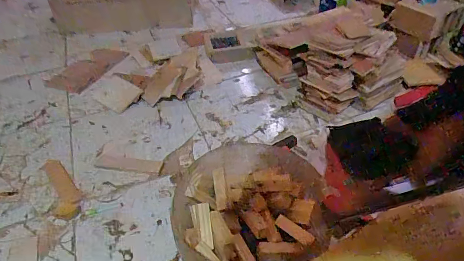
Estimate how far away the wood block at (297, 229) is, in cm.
57.2
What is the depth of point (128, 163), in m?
0.77
